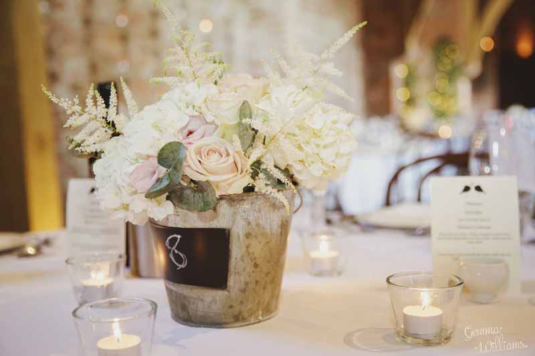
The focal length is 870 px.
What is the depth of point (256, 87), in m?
0.956
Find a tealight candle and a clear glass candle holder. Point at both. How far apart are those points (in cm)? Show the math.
Tealight candle: pixel (422, 318), depth ≈ 87.9 cm
Clear glass candle holder: pixel (116, 326), depth ≈ 83.6 cm
Offset in the image plane ≈ 30.2 cm
Depth offset = 87.9 - 83.6 = 4.3 cm
Straight-line distance = √(offset in the image plane² + depth offset²) = √(30.2² + 4.3²) = 30.5 cm
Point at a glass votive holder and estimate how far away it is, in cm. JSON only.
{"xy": [424, 306], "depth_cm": 89.0}
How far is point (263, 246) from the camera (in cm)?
95.3
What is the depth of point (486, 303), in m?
1.026
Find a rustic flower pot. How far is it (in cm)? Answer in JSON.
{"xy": [225, 260], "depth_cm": 94.3}
